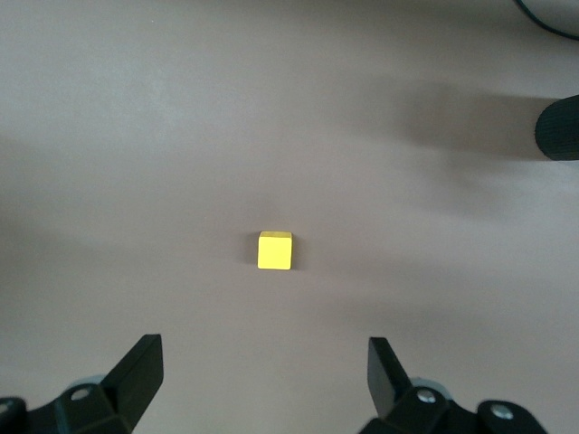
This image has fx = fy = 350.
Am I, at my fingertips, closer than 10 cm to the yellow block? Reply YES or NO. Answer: NO.
